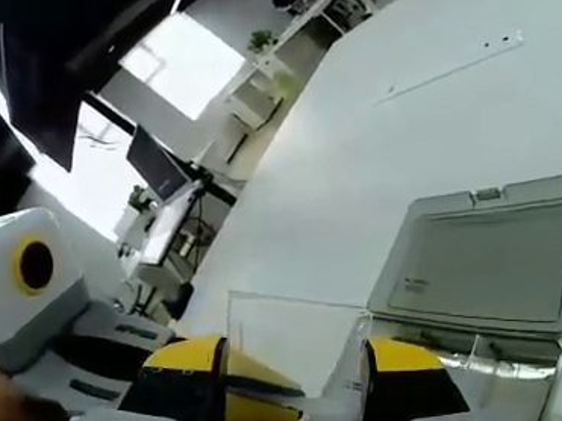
**Question:** What is the range offset of point column 215, row 21 behind the flat grey fixture at column 485, row 261?
**Answer:** Approximately 424.8 centimetres.

**Question:** What is the range offset of point column 18, row 155 behind point column 470, row 65?
**Answer:** Approximately 262.4 centimetres.

**Question:** What is the range offset of point column 374, row 179 behind point column 462, row 132?
**Answer:** Approximately 9.8 centimetres.

